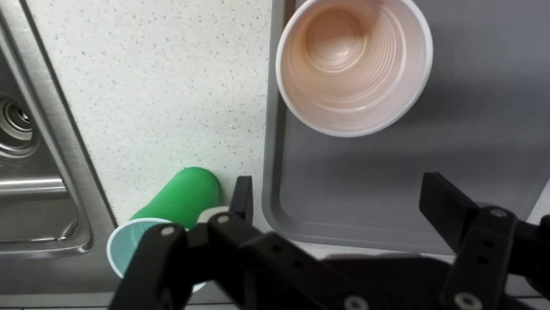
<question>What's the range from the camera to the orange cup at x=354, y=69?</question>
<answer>28.8cm</answer>
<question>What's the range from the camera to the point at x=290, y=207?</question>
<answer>38.7cm</answer>
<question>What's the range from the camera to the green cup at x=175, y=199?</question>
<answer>29.4cm</answer>
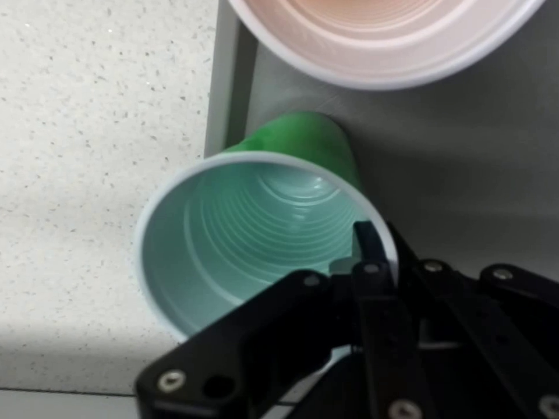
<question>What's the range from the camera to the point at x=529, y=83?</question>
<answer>22.6cm</answer>
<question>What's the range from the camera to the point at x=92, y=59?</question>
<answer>24.3cm</answer>
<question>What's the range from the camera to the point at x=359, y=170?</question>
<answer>26.2cm</answer>
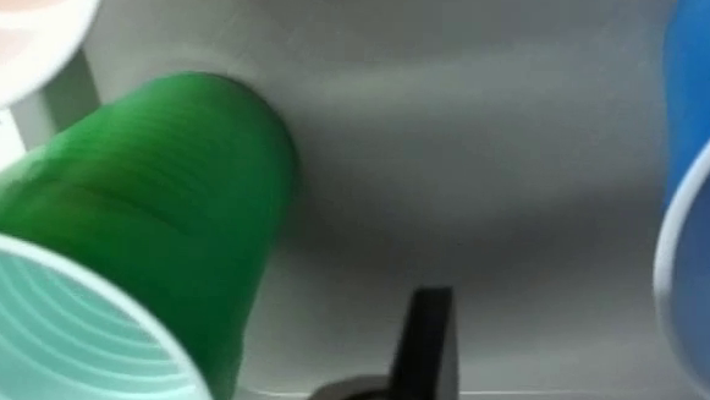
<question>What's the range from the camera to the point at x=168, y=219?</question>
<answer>21.5cm</answer>
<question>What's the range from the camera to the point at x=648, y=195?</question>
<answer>28.0cm</answer>
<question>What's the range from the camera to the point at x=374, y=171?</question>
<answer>29.6cm</answer>
